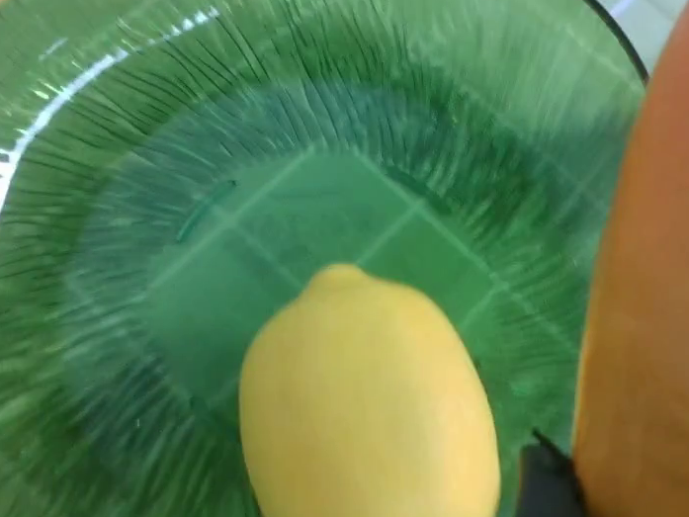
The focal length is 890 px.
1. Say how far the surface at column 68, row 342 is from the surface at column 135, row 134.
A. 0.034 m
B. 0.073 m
B.
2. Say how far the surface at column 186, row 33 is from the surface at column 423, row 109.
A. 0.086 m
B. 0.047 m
A.
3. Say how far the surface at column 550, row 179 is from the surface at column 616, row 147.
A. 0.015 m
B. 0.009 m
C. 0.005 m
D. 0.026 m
D.
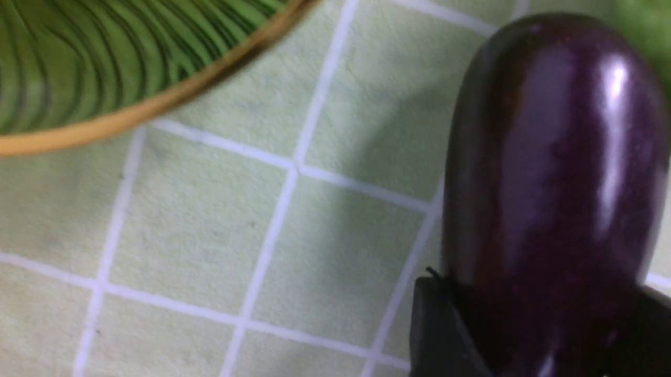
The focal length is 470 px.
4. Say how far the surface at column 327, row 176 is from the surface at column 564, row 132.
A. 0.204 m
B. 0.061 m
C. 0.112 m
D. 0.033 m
B.
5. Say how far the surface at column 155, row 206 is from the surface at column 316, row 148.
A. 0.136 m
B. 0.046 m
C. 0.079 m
B.
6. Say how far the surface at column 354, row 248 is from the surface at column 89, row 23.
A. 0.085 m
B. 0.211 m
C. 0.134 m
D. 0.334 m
A.
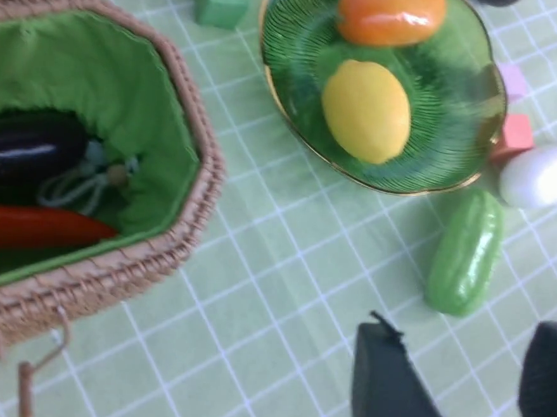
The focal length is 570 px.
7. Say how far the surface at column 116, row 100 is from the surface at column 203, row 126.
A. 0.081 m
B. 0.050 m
A.
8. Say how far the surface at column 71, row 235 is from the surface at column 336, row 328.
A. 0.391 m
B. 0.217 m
B.
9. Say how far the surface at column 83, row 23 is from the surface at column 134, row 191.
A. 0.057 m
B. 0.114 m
B.
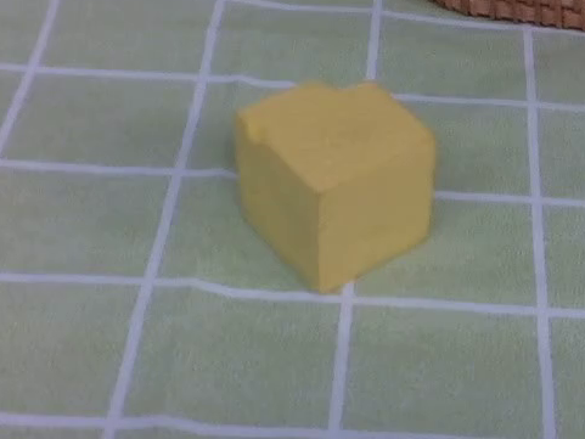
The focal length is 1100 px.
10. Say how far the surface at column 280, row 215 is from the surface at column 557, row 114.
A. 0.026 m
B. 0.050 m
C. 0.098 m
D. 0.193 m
C.
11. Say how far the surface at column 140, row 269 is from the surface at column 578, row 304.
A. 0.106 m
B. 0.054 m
A.
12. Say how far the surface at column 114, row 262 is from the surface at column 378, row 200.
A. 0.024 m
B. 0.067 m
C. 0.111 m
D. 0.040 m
B.
